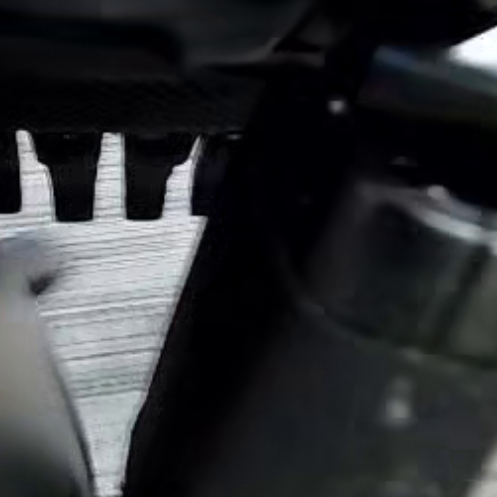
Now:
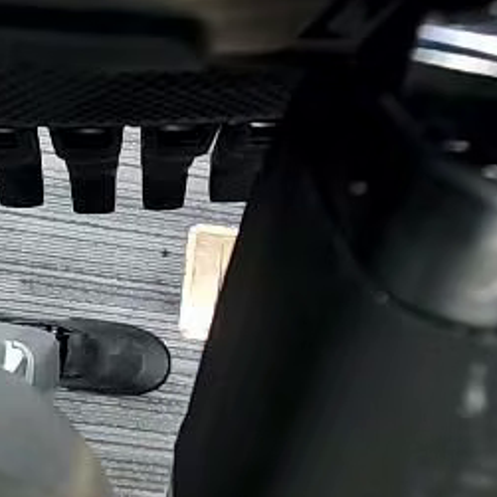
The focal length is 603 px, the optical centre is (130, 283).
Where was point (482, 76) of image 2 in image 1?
moved
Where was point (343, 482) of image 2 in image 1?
on the gripper
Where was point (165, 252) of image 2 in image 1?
hidden
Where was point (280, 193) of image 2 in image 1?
on the gripper
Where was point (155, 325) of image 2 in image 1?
hidden
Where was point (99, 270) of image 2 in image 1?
hidden
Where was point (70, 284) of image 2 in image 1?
hidden
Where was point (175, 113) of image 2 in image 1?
on the gripper
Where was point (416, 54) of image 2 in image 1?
moved
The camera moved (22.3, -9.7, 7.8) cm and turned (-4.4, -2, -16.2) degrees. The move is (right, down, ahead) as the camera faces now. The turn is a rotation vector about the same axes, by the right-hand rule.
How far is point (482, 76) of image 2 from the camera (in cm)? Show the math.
Match in image 1: it moved, so can't triangulate
Estimated depth ≈ 4.9 cm
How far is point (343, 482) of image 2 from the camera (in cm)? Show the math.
Match in image 1: it moves with the camera, so can't triangulate
Estimated depth ≈ 5.4 cm
